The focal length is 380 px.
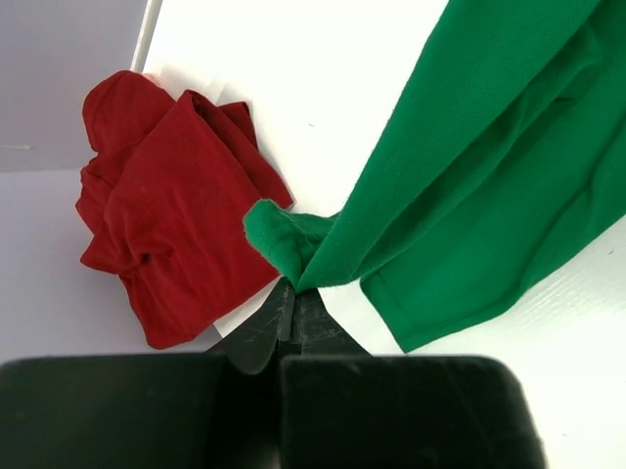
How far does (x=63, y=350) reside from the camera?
398 mm

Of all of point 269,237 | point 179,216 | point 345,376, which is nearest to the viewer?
point 345,376

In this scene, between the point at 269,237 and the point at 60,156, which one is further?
the point at 60,156

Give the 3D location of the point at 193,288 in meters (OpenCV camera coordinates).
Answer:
(-0.123, 0.049, 0.385)

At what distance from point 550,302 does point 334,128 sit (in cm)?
20.0

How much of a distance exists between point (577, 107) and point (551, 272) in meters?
0.096

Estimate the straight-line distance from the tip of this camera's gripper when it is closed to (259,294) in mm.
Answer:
271

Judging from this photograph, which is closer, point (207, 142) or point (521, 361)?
point (521, 361)

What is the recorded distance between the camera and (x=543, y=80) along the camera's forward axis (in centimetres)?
18.5

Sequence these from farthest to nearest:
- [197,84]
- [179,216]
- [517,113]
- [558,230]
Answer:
1. [197,84]
2. [179,216]
3. [558,230]
4. [517,113]

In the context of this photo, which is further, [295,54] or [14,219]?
[14,219]

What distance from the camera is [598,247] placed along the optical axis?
218mm

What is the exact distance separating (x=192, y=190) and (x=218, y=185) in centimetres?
2.8

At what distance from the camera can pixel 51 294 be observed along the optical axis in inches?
16.80

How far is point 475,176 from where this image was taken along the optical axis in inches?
8.11

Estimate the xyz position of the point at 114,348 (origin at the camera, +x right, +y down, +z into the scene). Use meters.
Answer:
(-0.225, 0.122, 0.426)

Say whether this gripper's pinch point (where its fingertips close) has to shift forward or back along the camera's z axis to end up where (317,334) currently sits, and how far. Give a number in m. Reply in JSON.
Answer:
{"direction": "back", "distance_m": 0.063}

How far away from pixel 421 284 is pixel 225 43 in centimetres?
29.1

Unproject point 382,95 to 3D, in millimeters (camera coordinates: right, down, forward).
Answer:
(49, -107, 281)

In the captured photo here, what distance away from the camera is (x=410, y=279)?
0.293 meters

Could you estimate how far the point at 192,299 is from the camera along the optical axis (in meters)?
0.388

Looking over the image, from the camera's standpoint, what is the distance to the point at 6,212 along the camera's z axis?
1.509 feet

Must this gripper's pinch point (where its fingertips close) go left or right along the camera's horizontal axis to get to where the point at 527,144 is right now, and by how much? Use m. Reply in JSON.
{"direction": "right", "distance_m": 0.124}

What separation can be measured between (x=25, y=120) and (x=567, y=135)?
0.560 m

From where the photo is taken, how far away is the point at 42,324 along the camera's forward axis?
1.321 ft

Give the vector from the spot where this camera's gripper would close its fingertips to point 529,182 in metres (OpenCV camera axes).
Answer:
(0.132, -0.050, 0.075)

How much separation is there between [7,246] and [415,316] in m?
0.457
